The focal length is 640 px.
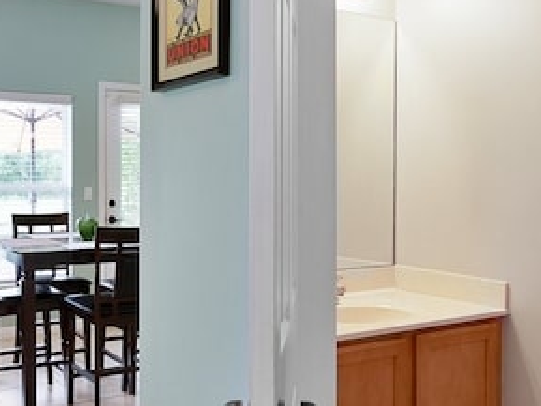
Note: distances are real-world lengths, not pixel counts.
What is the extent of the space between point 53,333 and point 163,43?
4076 millimetres

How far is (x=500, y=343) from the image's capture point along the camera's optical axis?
8.45 feet

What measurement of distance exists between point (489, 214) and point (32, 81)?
13.0ft

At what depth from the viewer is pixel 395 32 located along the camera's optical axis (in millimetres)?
2912

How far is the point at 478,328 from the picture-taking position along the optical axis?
98.0 inches

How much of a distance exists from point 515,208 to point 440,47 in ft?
2.40

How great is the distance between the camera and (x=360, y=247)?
9.33 feet

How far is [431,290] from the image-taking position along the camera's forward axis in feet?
9.22

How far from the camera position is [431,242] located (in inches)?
112

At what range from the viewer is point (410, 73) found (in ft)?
9.41

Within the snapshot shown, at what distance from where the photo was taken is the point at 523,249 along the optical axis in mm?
2524

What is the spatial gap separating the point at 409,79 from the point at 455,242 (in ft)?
2.38

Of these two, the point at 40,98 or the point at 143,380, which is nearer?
the point at 143,380

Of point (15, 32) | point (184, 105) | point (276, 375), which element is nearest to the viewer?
point (276, 375)

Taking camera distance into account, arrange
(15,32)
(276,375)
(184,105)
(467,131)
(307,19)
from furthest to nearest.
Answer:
(15,32) → (467,131) → (184,105) → (307,19) → (276,375)

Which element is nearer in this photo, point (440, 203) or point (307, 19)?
point (307, 19)

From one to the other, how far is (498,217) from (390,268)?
0.54 metres

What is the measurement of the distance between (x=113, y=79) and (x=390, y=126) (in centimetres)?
338

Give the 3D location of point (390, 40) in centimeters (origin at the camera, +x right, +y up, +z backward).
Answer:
(52, 72, -289)

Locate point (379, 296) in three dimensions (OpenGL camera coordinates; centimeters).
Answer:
(44, -39, -278)

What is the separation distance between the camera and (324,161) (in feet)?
5.83

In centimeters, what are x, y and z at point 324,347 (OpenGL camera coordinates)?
(14, -39, -179)

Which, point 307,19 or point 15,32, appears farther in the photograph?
point 15,32
